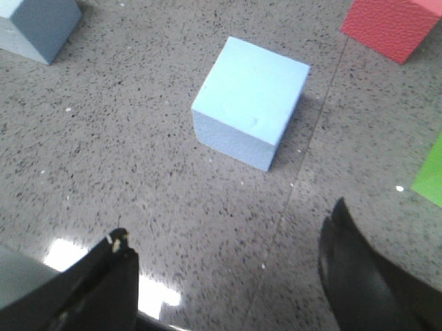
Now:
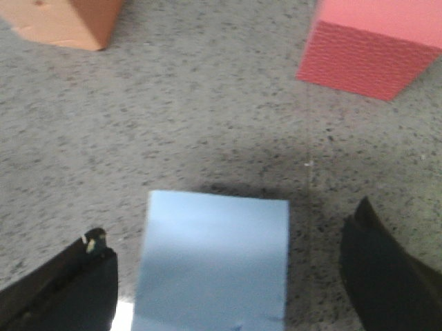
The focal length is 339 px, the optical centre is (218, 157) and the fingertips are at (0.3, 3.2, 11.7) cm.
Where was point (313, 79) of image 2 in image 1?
[352, 33]
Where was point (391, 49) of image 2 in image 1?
[407, 10]
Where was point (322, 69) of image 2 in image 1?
[360, 24]
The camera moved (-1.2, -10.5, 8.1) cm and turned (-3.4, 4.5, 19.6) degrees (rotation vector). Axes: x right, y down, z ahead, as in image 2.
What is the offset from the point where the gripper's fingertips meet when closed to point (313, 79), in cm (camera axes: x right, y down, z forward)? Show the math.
Match in image 1: (352, 33)
Lens distortion: small
With the camera's turn undone = (352, 33) rotated by (3.4, -4.5, -19.6) degrees = (273, -21)
Disparity in y = -21 − 79 = -100 px
Pixels from centre = -21 − 157 = -178 px
Depth = (focal length × move down − pixels from centre × move ahead) / disparity = (339 × (-10.5) − (-178) × 8.1) / (-100) = (-3559.5 − (-1441.8)) / (-100) = -2117.7 / (-100) = 21.2 cm
Right of the camera = (x − centre x) × depth / focal length = (313 − 218) × 21.2 / 339 = 5.9 cm
Down from the camera = (y − centre y) × depth / focal length = (79 − 157) × 21.2 / 339 = -4.9 cm
Offset = (right, down, depth) − fingertips = (5.9, -4.9, 21.2) − (0.3, 3.2, 11.7) = (5.6, -8.1, 9.5) cm
Would closing now pinch that exact spot? no
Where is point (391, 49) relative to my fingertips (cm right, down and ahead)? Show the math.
Match in image 1: (407, 10)
Lens distortion: small
With the camera's turn undone = (407, 10) rotated by (3.4, -4.5, -19.6) degrees = (317, -60)
Disparity in y = -60 − 49 = -109 px
Pixels from centre = -60 − 157 = -217 px
Depth = (focal length × move down − pixels from centre × move ahead) / disparity = (339 × (-10.5) − (-217) × 8.1) / (-109) = (-3559.5 − (-1757.7)) / (-109) = -1801.8 / (-109) = 16.5 cm
Right of the camera = (x − centre x) × depth / focal length = (391 − 218) × 16.5 / 339 = 8.4 cm
Down from the camera = (y − centre y) × depth / focal length = (49 − 157) × 16.5 / 339 = -5.3 cm
Offset = (right, down, depth) − fingertips = (8.4, -5.3, 16.5) − (0.3, 3.2, 11.7) = (8.1, -8.5, 4.8) cm
Would closing now pinch that exact spot? no
